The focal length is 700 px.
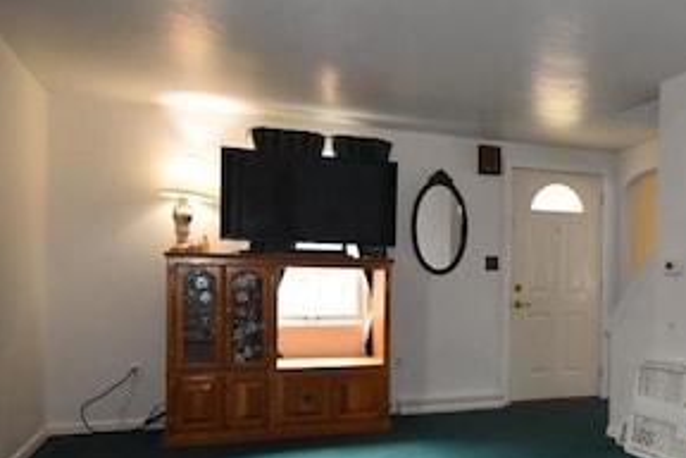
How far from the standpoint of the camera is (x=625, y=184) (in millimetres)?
6140

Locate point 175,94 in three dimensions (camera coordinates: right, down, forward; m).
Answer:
(-1.07, -0.88, 5.21)

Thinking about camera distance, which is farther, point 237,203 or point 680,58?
point 237,203

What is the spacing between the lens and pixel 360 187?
5.36 meters

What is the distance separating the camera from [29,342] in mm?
4872

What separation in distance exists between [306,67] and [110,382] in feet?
8.88

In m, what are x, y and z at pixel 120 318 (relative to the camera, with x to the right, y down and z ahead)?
(-1.53, 0.66, 5.45)

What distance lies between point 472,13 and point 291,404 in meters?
2.92

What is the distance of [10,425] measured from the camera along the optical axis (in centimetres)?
434

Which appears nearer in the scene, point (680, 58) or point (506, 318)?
point (680, 58)

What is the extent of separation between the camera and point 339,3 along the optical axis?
131 inches

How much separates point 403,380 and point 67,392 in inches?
94.6

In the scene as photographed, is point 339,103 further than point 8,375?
Yes

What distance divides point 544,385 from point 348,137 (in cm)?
274

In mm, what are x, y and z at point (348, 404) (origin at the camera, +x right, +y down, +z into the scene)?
(64, 1256, 5029)

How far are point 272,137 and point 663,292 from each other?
2.97 metres

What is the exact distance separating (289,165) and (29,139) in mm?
1571

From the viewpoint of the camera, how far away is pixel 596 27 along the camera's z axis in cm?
331

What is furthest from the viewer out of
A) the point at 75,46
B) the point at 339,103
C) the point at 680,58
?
the point at 339,103

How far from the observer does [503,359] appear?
19.3ft

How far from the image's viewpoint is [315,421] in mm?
4974

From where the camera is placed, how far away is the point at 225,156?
5.21 meters

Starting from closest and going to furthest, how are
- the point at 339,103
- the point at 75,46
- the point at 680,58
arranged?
the point at 680,58 < the point at 75,46 < the point at 339,103
